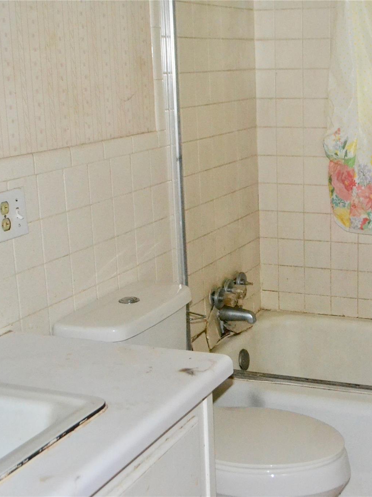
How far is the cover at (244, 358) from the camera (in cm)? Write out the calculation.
Edge pixels: (243, 348), (243, 370)
Real size ≈ 8.2 cm
Size in pixels = 370 - 348 = 22 px
Focal length ≈ 810 px
Depth = focal length * real size / size in pixels = 810 * 8.2 / 22 = 301.9 cm
